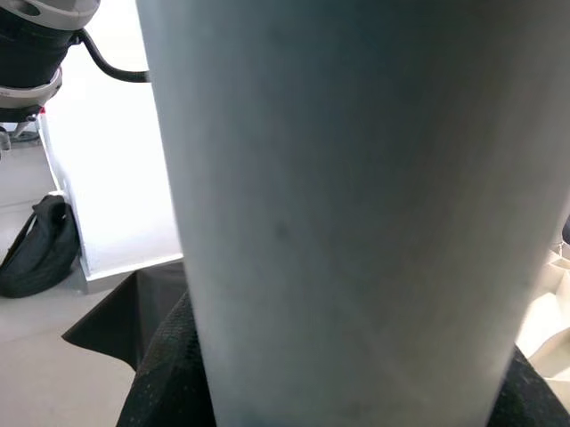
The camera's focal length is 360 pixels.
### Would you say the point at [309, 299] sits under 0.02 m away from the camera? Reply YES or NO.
NO

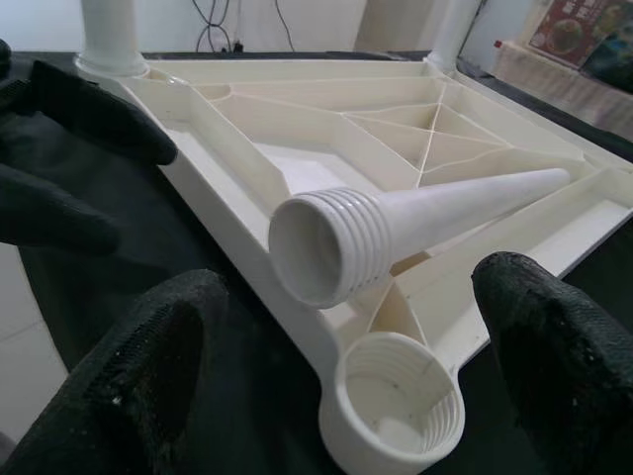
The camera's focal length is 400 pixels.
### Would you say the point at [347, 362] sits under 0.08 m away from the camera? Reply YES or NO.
NO

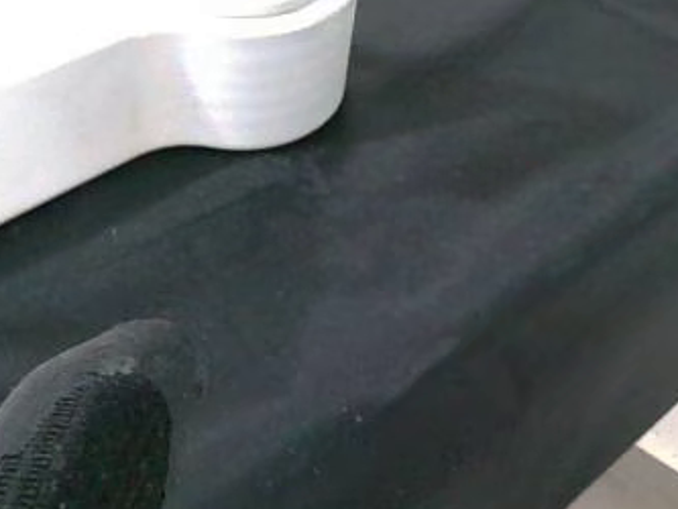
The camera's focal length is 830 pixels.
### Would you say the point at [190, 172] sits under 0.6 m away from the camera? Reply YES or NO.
YES

